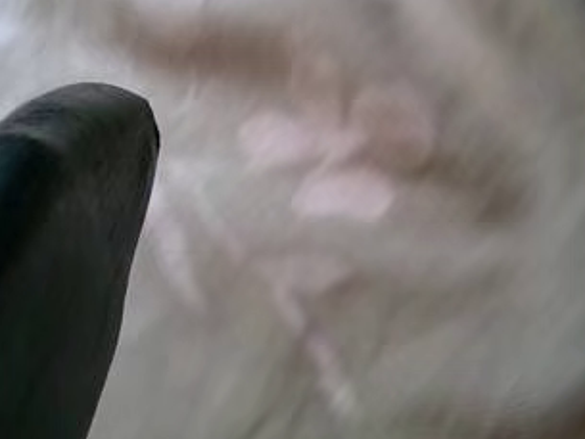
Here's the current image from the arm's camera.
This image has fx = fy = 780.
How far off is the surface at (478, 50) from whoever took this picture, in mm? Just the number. 150
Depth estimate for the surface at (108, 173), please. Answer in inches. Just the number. 3.5
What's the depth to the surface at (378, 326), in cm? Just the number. 14.3
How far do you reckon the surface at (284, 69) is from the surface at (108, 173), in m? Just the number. 0.089
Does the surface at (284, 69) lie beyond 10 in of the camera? no
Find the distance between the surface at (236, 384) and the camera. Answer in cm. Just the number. 15.1
